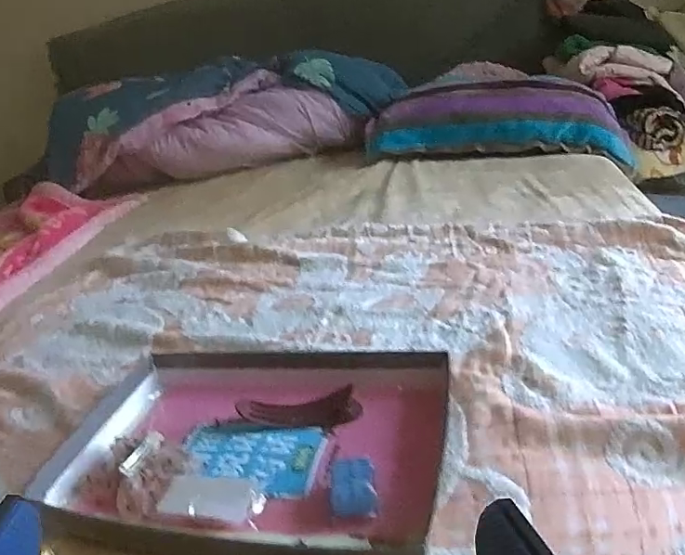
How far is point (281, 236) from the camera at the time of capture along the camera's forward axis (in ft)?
3.050

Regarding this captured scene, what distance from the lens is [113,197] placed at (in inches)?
59.80

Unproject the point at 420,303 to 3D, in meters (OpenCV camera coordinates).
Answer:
(0.092, 0.029, 0.670)

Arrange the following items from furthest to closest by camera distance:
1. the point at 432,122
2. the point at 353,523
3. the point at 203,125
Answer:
the point at 203,125 → the point at 432,122 → the point at 353,523

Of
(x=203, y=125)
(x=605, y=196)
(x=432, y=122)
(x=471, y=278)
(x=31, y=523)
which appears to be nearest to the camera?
(x=31, y=523)

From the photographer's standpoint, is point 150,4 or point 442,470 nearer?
point 442,470

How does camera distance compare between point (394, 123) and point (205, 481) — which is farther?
point (394, 123)

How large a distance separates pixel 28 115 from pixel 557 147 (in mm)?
2536

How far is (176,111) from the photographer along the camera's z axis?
1.437 meters

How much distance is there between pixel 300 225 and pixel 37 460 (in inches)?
25.11

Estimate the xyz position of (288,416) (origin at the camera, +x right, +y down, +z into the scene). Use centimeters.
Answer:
(-4.6, 11.9, 48.1)

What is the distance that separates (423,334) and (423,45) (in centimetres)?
171.2

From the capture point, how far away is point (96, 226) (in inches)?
48.33

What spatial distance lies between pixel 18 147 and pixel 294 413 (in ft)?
9.355

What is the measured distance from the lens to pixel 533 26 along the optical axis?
1.912m

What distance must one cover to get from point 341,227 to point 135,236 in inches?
19.03

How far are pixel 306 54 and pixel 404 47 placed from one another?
683 mm

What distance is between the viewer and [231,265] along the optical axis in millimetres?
851

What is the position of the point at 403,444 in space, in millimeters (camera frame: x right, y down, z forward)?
(51, 131, 439)

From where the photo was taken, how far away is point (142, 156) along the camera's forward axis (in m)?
1.451

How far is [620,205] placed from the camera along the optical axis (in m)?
0.903

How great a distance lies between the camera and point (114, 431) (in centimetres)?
48.5

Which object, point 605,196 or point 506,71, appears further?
point 506,71
